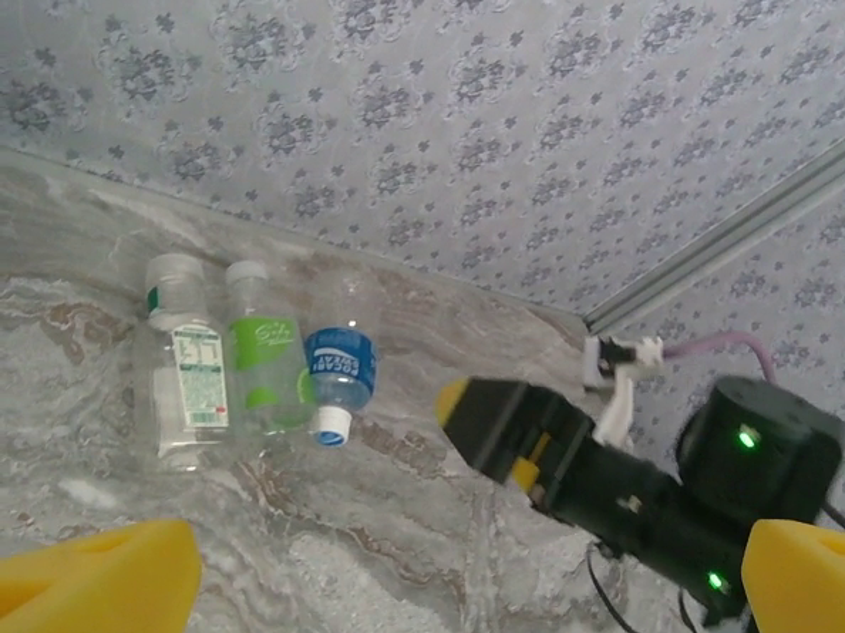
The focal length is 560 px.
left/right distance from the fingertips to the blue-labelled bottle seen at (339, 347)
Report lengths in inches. left 4.1 in
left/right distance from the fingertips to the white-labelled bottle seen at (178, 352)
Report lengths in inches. left 7.5 in
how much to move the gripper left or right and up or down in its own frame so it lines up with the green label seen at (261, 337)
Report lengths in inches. left 6.1 in, down 4.1 in
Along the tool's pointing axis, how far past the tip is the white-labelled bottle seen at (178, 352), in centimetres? about 25.4 cm
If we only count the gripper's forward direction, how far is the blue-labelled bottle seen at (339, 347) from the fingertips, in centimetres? about 33.7 cm
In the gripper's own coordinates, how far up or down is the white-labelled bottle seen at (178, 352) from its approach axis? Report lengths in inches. down 3.6 in
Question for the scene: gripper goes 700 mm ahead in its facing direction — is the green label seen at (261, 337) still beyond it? no
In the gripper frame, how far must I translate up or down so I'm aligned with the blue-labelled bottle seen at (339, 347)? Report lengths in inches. down 5.0 in
